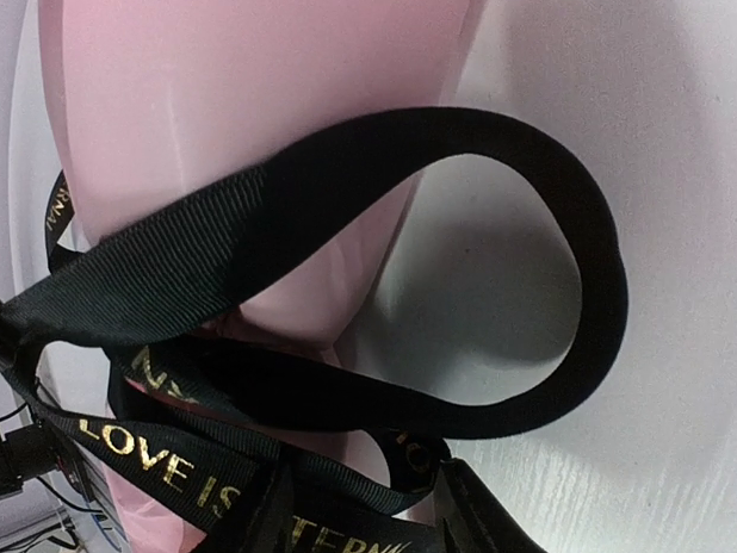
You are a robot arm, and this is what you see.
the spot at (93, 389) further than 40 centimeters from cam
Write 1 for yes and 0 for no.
0
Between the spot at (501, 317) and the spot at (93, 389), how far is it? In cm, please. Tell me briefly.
About 33.1 centimeters, straight-line.
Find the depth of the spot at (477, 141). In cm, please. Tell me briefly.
Somewhere near 9.7 centimeters.
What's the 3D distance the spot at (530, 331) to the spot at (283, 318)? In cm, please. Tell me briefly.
About 6.3 centimeters apart.
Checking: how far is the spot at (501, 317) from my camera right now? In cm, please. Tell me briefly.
The spot at (501, 317) sits about 10.6 centimeters away.
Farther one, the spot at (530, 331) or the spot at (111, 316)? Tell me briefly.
The spot at (530, 331) is the farther one.
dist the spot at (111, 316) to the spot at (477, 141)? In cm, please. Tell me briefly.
I'd say 9.1 centimeters.
